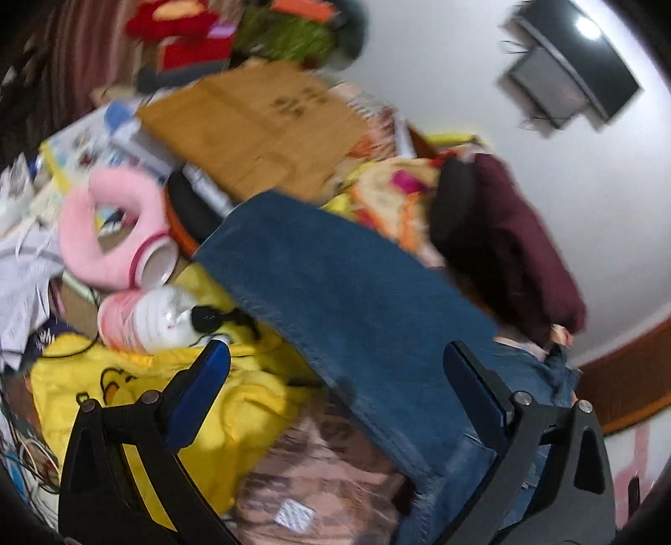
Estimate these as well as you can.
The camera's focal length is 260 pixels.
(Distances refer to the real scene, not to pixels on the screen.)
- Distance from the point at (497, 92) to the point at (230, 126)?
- About 132.3cm
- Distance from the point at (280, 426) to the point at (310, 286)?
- About 11.2cm
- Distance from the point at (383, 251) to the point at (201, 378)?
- About 18.0cm
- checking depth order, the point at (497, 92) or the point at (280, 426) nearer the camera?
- The point at (280, 426)
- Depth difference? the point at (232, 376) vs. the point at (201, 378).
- About 9.7cm
